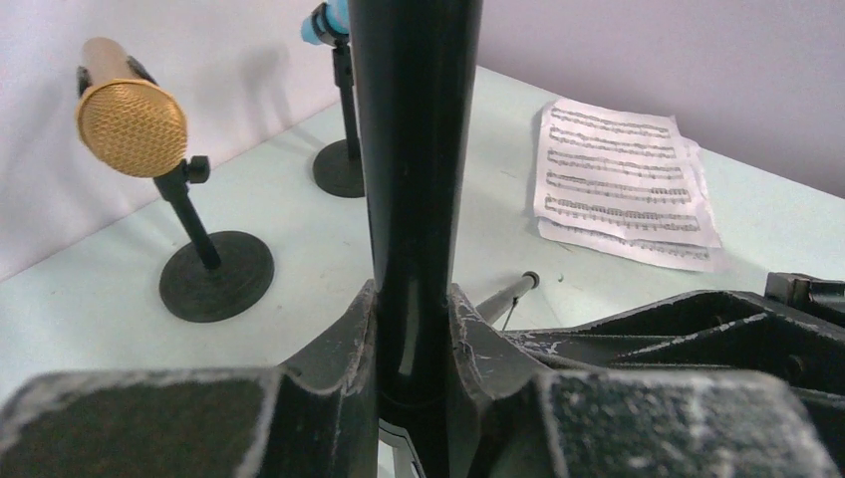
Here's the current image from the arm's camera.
Distance from the claw tips to the tan microphone at (131,117) is estimated at 17.1 cm.
The forward offset of the round-based holder at (206,296) from the gripper's fingertips along the tool axis is 14.4 cm.
I need to move sideways to line up with the round-based holder at (206,296), and the move is 21.2 cm to the left.
